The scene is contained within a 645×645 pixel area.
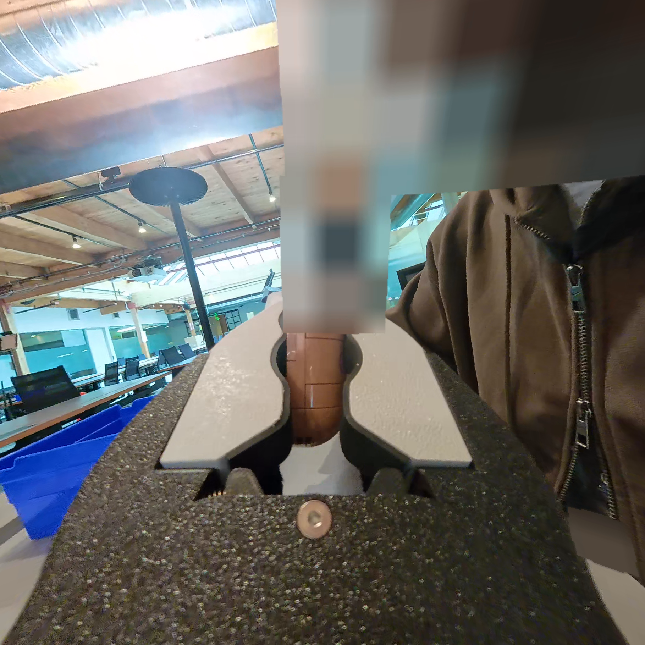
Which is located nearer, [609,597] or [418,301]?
[609,597]

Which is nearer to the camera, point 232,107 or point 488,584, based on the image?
point 488,584

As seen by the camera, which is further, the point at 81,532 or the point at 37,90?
the point at 37,90

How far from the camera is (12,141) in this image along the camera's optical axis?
6.632 ft

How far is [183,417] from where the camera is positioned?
0.236 ft

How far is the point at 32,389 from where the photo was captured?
8.062ft

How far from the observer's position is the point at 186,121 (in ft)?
6.837

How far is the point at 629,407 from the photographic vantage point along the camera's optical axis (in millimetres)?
194

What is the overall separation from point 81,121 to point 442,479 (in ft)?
9.912

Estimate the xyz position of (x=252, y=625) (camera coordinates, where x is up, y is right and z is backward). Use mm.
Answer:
(-41, -10, -38)

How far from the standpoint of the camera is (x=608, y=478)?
210 mm

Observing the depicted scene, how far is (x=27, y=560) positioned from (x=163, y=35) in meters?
2.224

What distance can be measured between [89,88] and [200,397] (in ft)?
9.324

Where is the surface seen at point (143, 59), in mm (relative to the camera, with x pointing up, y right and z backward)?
(1711, -1171, -1866)

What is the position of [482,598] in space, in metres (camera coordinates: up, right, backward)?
(-0.040, 0.023, -0.041)

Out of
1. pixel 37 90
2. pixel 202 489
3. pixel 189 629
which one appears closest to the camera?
pixel 189 629

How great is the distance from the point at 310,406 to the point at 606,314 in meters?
0.244

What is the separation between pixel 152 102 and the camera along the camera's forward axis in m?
2.051

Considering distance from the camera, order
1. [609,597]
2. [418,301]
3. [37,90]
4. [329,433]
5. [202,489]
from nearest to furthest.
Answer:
[202,489], [329,433], [609,597], [418,301], [37,90]

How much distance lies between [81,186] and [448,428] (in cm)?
516.6

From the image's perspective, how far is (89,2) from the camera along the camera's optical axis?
1395 mm

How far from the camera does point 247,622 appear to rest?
39 millimetres

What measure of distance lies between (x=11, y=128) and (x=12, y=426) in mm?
2055
